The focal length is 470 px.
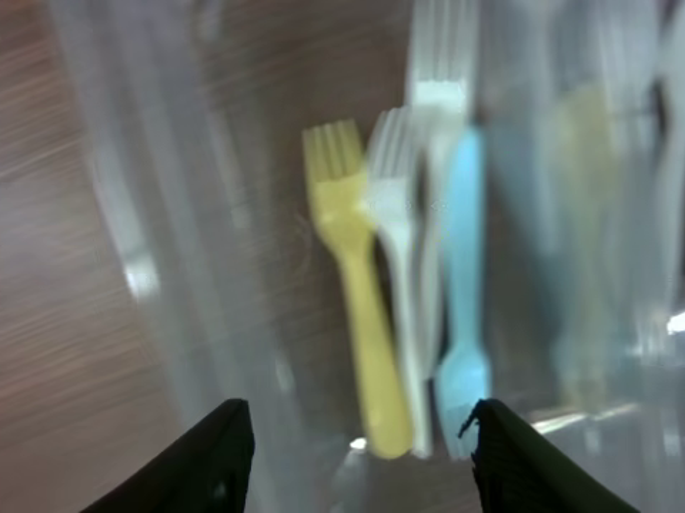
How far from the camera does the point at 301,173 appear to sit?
213 millimetres

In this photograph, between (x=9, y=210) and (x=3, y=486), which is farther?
(x=3, y=486)

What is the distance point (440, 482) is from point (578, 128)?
0.190 m

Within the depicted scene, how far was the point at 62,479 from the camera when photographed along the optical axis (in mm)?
238

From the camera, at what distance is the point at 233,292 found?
22.2 cm

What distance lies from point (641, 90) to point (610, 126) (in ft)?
0.073

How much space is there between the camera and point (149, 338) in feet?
0.742

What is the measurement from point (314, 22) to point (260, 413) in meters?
0.186

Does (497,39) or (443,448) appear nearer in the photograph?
(497,39)

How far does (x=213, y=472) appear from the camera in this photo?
0.075 m

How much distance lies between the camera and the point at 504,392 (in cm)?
23.1

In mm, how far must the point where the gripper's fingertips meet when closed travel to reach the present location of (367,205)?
131

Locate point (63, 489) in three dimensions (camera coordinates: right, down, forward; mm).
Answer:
(-140, 118, 239)

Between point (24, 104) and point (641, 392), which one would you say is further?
point (641, 392)

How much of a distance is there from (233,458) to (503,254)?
0.556ft

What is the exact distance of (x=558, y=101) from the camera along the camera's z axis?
20.5 cm

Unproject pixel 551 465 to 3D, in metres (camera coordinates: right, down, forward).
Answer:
(0.030, 0.030, 0.064)

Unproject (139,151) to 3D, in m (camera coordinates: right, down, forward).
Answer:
(-0.091, -0.047, 0.212)

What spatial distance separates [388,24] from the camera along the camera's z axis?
202mm

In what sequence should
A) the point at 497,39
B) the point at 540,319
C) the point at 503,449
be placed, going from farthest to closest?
the point at 540,319
the point at 497,39
the point at 503,449

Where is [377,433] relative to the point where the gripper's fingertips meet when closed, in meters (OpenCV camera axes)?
(0.013, 0.052, 0.127)

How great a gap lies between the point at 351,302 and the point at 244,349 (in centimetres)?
5.8

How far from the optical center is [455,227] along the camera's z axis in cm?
21.5

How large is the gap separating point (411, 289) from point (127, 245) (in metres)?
0.134

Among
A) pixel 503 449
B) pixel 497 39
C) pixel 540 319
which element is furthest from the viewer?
pixel 540 319

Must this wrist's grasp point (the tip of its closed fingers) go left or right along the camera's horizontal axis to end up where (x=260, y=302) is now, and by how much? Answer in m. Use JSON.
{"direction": "left", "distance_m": 0.043}

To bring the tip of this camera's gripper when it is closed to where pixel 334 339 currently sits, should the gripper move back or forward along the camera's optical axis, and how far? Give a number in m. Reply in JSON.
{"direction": "forward", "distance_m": 0.132}
